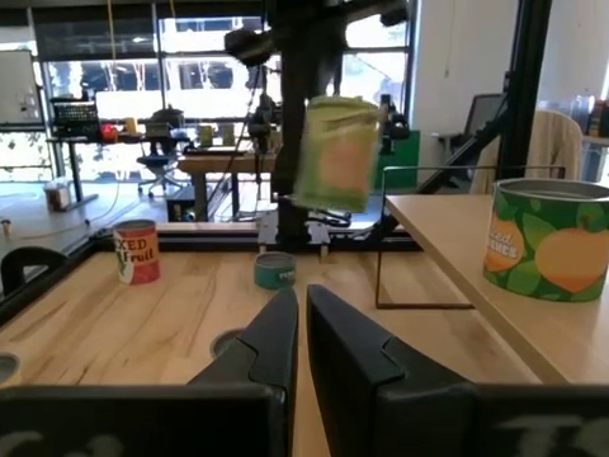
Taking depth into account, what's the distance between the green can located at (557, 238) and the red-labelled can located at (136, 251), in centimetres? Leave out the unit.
52.3
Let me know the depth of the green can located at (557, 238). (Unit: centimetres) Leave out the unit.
21.9
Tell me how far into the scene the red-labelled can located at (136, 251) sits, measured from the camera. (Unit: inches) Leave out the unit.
24.1
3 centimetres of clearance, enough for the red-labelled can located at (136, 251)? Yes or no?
No.
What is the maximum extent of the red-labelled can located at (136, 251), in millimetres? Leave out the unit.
96
